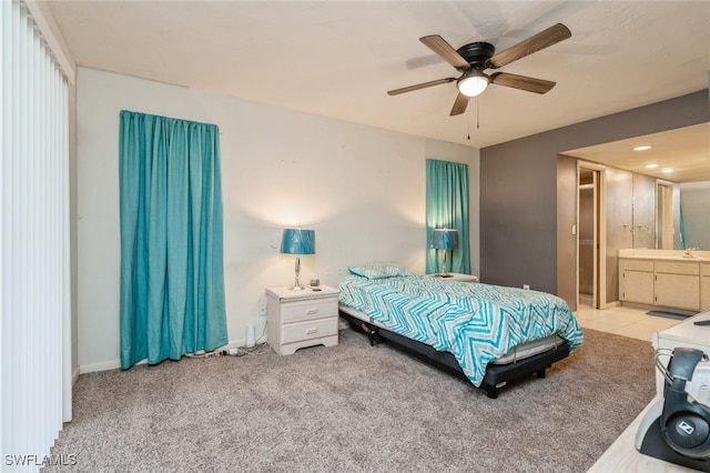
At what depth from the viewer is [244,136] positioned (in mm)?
3396

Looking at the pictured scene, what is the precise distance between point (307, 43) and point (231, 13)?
0.55 meters

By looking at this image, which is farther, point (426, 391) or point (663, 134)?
point (663, 134)

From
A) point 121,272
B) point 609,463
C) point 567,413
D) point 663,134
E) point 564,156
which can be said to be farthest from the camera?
point 564,156

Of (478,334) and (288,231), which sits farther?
(288,231)

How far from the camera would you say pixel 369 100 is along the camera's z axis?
3.41 meters

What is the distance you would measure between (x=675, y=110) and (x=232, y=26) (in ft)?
14.1

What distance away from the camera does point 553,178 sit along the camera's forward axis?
14.4 feet

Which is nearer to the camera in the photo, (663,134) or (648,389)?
(648,389)

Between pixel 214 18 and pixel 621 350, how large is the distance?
4550mm

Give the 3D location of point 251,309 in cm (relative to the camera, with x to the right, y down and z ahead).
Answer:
(-110, 77, 341)

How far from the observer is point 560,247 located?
4.39 meters

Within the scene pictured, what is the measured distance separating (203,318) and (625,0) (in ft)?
13.1

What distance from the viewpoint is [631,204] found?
209 inches

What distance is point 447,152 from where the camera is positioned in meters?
5.00

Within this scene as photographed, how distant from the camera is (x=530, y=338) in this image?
7.63 feet

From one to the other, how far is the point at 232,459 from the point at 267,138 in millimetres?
2930

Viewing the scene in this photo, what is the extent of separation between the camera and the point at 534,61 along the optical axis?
2.63 metres

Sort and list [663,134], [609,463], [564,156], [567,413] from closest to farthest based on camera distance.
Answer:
1. [609,463]
2. [567,413]
3. [663,134]
4. [564,156]

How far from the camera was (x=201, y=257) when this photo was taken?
3.09m

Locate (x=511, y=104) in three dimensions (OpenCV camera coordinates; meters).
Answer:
(1.72, -1.44, 3.51)

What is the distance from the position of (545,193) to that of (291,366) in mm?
4020

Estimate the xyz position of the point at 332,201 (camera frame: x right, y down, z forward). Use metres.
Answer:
(-0.28, -0.43, 3.95)
